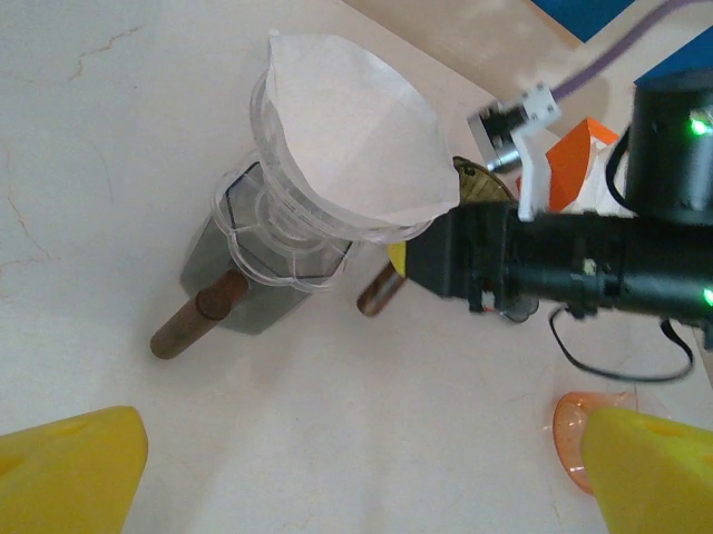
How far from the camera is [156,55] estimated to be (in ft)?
1.247

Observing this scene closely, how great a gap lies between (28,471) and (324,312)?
301 millimetres

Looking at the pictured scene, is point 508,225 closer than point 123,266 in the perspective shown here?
Yes

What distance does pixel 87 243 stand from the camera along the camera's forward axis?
289 millimetres

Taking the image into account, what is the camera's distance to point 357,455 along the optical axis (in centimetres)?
33.0

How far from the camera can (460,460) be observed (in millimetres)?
377

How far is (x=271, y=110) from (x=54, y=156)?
22.1 centimetres

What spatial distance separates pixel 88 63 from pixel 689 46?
30.67 inches

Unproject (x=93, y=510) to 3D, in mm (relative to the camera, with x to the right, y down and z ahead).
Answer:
(-47, 44, 78)

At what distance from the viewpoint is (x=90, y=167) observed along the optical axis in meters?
0.311

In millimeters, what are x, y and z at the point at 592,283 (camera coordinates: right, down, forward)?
(126, 9, 233)

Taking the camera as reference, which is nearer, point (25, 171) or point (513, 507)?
point (25, 171)

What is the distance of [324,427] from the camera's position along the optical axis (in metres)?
0.325

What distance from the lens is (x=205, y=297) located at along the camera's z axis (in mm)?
220

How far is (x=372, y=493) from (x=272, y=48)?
0.985 ft

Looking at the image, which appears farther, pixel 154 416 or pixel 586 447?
pixel 154 416

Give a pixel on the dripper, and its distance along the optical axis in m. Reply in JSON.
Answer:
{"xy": [284, 239], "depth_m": 0.254}

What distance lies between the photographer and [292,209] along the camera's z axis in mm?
194
